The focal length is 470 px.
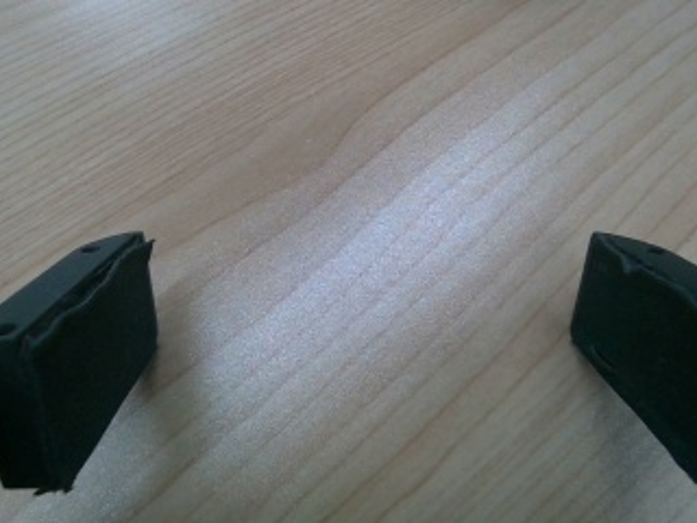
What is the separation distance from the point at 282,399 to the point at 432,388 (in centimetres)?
3.1

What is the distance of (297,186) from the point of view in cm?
11.5

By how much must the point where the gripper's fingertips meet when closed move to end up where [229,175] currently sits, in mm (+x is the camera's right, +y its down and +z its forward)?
(-36, -23, 5)

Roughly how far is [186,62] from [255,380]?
9.1cm

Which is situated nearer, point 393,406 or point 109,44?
point 393,406

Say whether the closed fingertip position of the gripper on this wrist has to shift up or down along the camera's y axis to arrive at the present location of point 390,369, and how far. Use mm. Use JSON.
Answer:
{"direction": "down", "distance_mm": 20}

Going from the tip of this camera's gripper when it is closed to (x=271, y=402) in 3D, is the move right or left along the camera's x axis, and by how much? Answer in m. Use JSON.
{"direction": "left", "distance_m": 0.022}

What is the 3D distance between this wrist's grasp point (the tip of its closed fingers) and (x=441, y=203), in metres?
0.022

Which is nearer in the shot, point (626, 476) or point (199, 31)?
point (626, 476)

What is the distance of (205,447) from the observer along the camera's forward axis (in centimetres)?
9.2

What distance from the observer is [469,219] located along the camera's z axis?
0.370 ft

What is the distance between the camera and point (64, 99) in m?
0.124

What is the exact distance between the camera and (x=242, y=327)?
10.1cm

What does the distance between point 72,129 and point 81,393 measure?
3.26 inches

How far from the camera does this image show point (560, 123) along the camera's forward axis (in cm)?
12.5

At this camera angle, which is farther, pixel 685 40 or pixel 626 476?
pixel 685 40

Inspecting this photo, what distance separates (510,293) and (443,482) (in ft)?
0.139

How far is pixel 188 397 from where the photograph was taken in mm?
96

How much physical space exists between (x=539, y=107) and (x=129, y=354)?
115 millimetres

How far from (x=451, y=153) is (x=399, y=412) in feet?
0.212

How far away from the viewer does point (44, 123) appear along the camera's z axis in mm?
121

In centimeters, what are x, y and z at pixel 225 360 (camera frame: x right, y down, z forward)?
(-2.6, 2.1, 9.9)

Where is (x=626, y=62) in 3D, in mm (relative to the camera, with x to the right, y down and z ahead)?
(78, -56, 133)

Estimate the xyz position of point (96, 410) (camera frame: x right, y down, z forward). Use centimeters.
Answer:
(-3.9, 2.3, 7.1)

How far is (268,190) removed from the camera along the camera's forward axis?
11.5 centimetres
